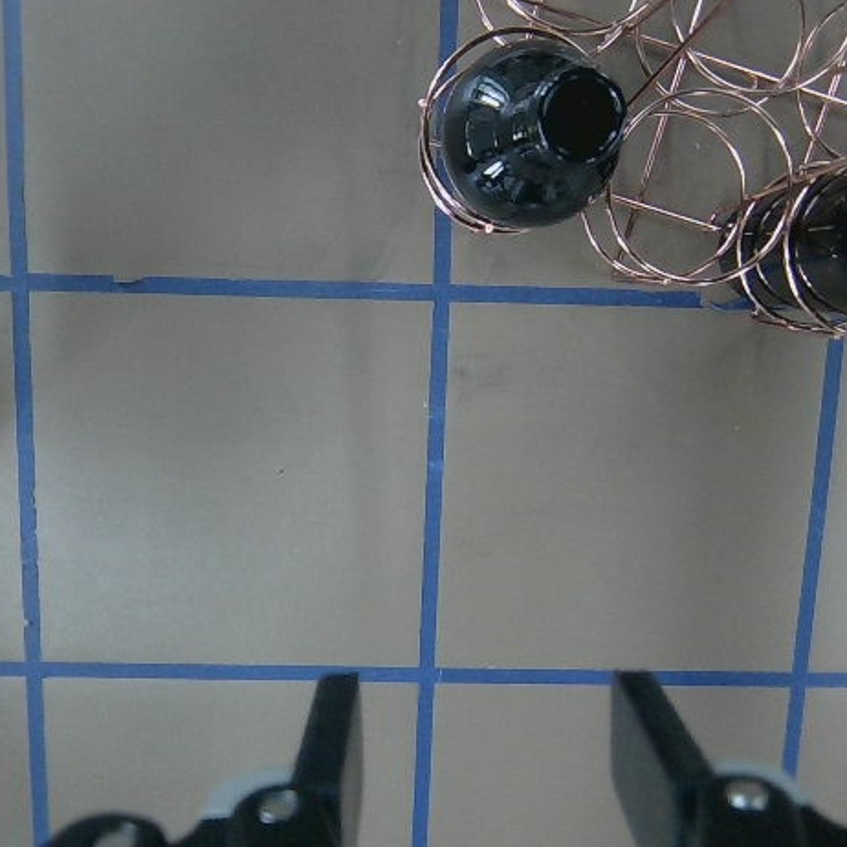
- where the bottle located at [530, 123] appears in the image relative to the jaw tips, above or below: Above.
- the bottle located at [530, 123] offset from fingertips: Right by 1.9 cm, up by 12.9 cm and forward by 10.2 cm.
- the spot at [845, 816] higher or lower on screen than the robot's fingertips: Lower.
